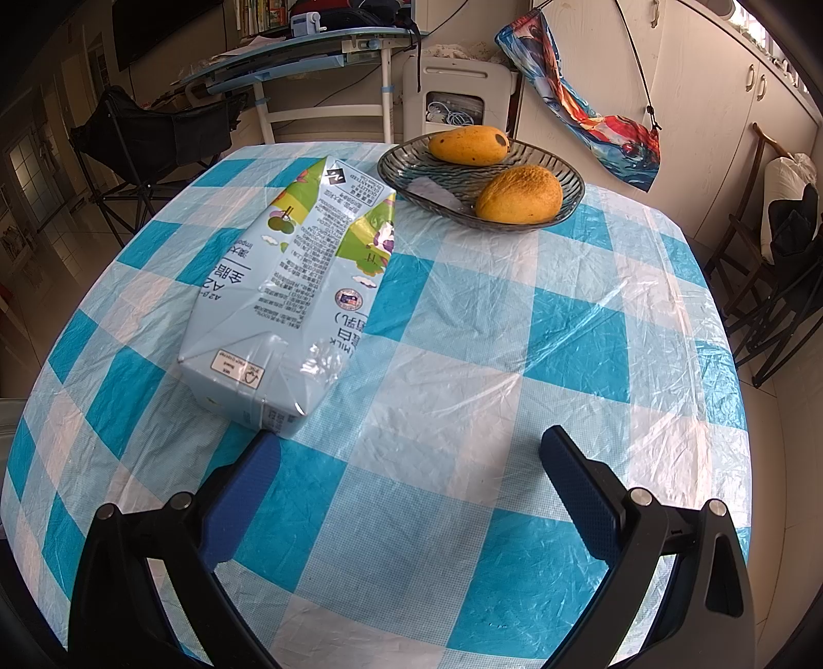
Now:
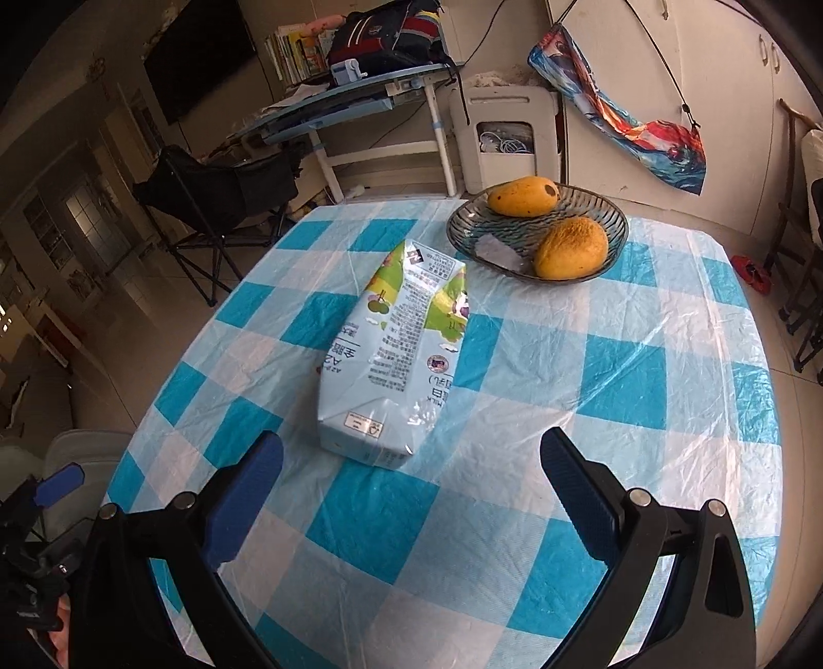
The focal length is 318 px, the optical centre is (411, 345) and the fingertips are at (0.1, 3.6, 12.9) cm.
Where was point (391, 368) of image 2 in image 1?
[286, 299]
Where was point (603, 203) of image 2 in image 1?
[557, 163]
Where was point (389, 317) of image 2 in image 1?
[292, 239]
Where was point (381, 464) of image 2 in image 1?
[268, 429]
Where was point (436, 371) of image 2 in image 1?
[345, 308]
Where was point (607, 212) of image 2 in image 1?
[560, 172]
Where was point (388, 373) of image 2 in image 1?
[281, 304]
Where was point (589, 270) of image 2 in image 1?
[541, 218]
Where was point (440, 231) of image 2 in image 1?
[370, 170]
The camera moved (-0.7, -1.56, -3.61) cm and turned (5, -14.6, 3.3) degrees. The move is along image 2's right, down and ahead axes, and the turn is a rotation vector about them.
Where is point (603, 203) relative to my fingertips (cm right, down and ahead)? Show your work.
Match in image 1: (557, 163)
Lens distortion: too large to triangulate
Estimated depth ≈ 22.2 cm
Right of the camera ≈ 17.0 cm
Down from the camera ≈ -12.6 cm
From the fingertips = (right, down, depth) − fingertips = (17.0, -12.6, 22.2) − (0.1, 3.6, 12.9) = (16.9, -16.2, 9.3) cm
Between the fingers? no
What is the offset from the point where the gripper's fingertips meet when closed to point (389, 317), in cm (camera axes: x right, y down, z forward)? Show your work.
Match in image 1: (292, 239)
Lens distortion: too large to triangulate
Estimated depth ≈ 16.0 cm
Right of the camera = (x − centre x) × depth / focal length = (389 − 411) × 16.0 / 318 = -1.1 cm
Down from the camera = (y − centre y) × depth / focal length = (317 − 345) × 16.0 / 318 = -1.4 cm
From the fingertips = (right, down, depth) − fingertips = (-1.1, -1.4, 16.0) − (0.1, 3.6, 12.9) = (-1.2, -5.0, 3.1) cm
Between the fingers? no
